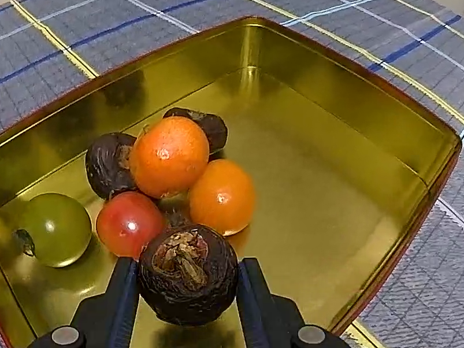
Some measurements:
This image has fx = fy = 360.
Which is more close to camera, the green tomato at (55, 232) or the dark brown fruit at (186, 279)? the dark brown fruit
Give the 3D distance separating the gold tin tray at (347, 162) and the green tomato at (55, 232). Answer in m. 0.177 m
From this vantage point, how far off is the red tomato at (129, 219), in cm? 16.2 cm
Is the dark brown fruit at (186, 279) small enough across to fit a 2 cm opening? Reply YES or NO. NO
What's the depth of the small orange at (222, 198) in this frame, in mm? 164 mm
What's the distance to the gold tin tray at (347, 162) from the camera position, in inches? 8.3 in
